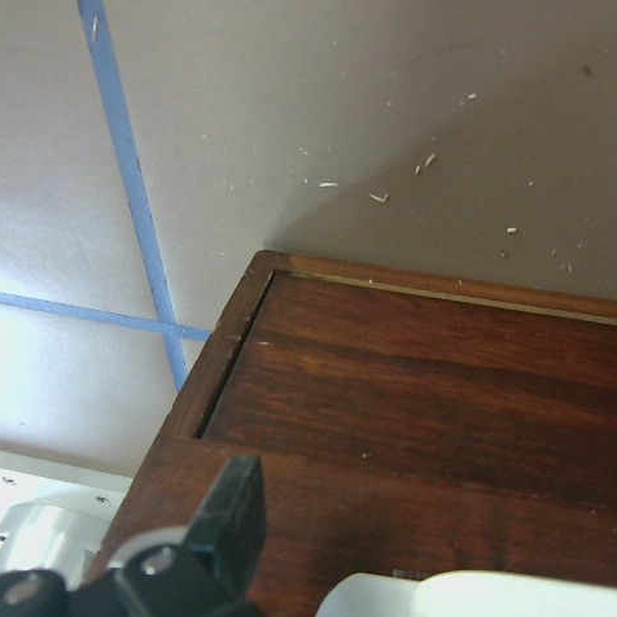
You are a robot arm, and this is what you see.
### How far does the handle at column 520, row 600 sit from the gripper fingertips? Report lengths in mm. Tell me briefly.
The handle at column 520, row 600 sits 60 mm from the gripper's fingertips.

